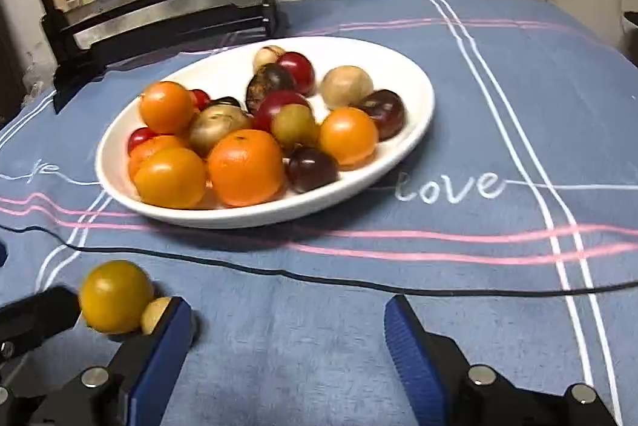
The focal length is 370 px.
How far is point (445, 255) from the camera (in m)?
0.170
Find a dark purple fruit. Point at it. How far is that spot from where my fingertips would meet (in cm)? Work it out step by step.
Where the fingertips would meet: pixel (293, 310), depth ~ 12.9 cm
Dark purple fruit: pixel (310, 169), depth ~ 19.8 cm
Ahead = object depth - fingertip depth = 19.8 - 12.9 = 6.9 cm
Right of the fingertips ~ 1.0 cm
Down from the fingertips ~ -5.7 cm
Total distance = sqrt(ahead**2 + right**2 + down**2) = sqrt(6.9**2 + 1.0**2 + (-5.7)**2) = 9.0 cm
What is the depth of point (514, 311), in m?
0.139
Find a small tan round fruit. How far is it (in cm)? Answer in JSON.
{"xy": [347, 84], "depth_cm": 26.4}
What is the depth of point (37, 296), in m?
0.108
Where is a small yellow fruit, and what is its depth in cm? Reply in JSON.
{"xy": [115, 292], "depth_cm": 16.4}
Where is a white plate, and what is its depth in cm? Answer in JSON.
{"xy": [223, 73], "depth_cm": 35.2}
